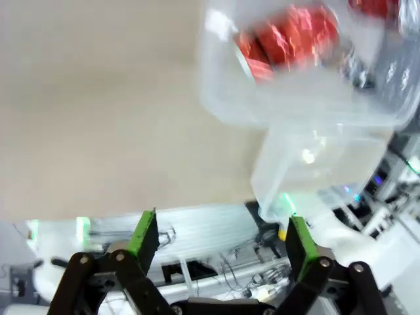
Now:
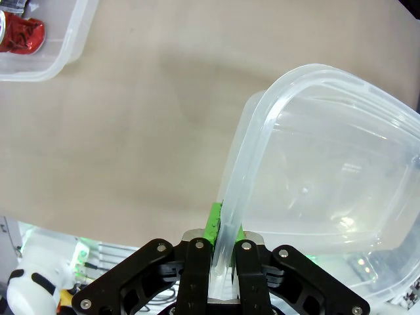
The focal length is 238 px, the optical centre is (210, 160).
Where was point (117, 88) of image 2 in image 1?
[83, 99]
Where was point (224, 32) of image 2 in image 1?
[169, 28]
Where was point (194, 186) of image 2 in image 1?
[166, 161]
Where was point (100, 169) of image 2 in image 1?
[85, 165]
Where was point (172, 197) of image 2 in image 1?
[150, 173]
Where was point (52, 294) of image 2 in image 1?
hidden
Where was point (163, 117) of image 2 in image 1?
[128, 113]
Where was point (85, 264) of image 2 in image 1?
[90, 234]
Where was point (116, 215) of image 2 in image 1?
[107, 196]
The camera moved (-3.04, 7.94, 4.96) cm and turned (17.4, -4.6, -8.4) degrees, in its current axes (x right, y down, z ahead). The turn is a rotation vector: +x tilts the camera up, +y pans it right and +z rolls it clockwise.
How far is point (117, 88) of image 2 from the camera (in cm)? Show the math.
Same point in image 1: (83, 99)
Lens distortion: too large to triangulate
Estimated depth: about 28.9 cm
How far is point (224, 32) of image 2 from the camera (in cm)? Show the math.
Same point in image 1: (169, 28)
Lens distortion: too large to triangulate
Estimated depth: about 28.5 cm
